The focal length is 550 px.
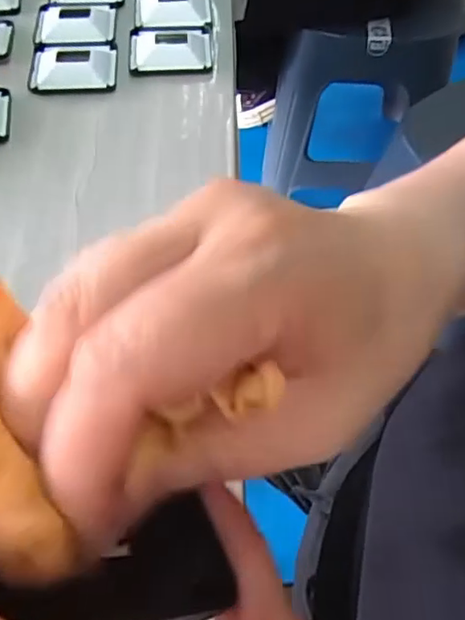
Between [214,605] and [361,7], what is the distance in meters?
1.692

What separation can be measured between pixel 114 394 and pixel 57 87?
456mm

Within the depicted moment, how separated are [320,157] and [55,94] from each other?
0.821m

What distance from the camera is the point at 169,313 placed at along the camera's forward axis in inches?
4.11

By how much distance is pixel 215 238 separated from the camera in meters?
0.114

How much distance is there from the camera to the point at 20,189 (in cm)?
43.6

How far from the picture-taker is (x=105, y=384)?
0.332ft

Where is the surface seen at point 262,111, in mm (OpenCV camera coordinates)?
(70, -471, 1271)

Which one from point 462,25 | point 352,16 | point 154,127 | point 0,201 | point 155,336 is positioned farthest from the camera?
point 462,25

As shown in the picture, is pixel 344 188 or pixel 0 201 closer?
pixel 0 201

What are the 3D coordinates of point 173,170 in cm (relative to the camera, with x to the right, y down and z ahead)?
(-5.2, -12.2, 47.2)

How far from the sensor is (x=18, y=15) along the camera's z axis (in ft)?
1.755

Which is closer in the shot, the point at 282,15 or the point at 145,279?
the point at 145,279

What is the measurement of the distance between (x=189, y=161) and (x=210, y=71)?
10.2 centimetres

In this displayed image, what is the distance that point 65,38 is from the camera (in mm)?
512

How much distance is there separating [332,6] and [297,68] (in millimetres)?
510

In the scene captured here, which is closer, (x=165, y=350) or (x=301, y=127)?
(x=165, y=350)

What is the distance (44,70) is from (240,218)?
1.491ft

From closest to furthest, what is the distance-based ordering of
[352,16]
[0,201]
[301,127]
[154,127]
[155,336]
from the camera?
1. [155,336]
2. [0,201]
3. [154,127]
4. [301,127]
5. [352,16]

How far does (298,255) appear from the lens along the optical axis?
0.114m

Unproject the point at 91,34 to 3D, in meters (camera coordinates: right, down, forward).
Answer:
(-0.139, -0.270, 0.514)

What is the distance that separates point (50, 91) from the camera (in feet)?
1.574

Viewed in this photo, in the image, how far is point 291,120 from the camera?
113.0cm
